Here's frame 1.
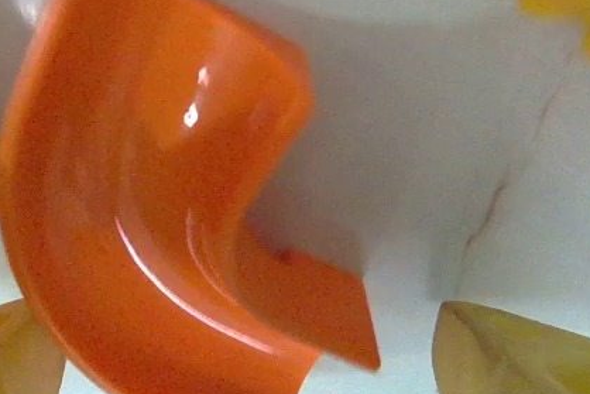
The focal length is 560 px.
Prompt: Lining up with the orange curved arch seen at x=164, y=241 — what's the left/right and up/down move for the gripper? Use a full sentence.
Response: Before approaching the orange curved arch seen at x=164, y=241, the arm must first move 1.4 cm to the left and 1.9 cm up.

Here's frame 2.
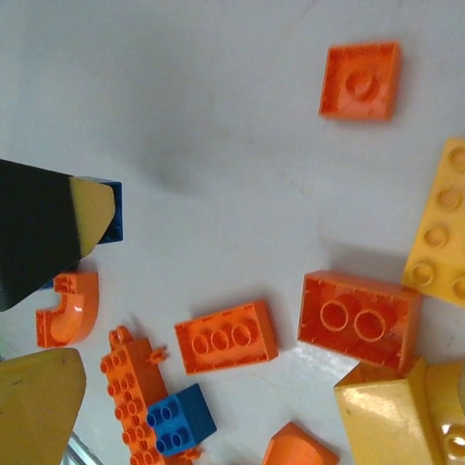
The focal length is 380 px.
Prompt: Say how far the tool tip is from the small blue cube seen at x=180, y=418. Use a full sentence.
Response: The separation between the fingertips and the small blue cube seen at x=180, y=418 measures 16.0 cm.

